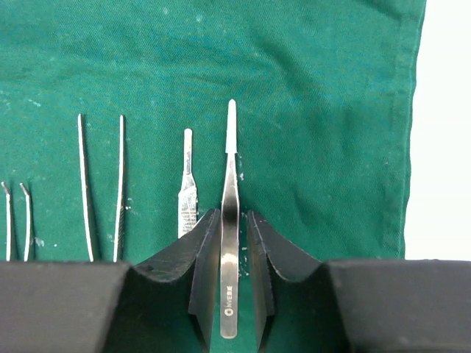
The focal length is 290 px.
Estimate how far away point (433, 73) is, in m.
0.15
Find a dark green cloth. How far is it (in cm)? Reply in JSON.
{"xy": [318, 73], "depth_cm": 14.3}
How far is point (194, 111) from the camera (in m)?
0.14
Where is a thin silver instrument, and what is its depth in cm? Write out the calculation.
Position in the image: (229, 205)
Edges: (228, 338), (232, 100)
Size in the image = sqrt((232 - 228)^2 + (338 - 100)^2) = 238 px
Actual size ≈ 13.0 cm
Distance from the camera = focal length * actual size / size in the image = 290 * 13.0 / 238 = 15.8 cm
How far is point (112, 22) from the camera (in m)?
0.14
